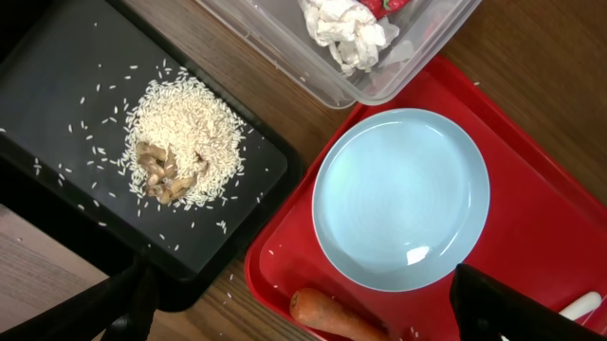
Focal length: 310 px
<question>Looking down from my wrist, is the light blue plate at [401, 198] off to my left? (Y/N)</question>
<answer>N</answer>
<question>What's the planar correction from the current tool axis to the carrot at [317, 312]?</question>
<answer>right 1.3 cm; down 17.8 cm</answer>
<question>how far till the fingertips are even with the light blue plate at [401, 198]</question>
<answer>~20.8 cm</answer>
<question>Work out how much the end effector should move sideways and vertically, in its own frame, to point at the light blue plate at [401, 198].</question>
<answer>right 10.3 cm; down 9.6 cm</answer>
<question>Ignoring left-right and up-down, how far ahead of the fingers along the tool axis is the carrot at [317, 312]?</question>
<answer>~13.4 cm</answer>
